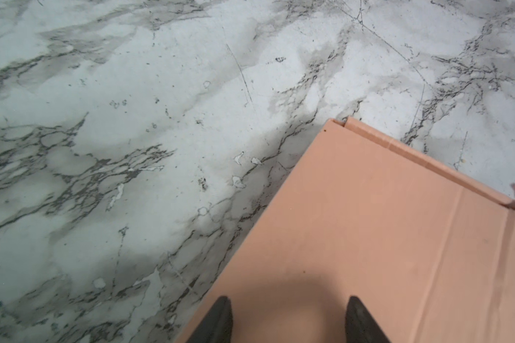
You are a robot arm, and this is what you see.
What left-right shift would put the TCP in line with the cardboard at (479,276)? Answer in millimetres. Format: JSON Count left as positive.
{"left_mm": -91}
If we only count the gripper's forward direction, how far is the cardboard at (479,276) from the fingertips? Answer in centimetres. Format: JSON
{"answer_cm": 1.9}
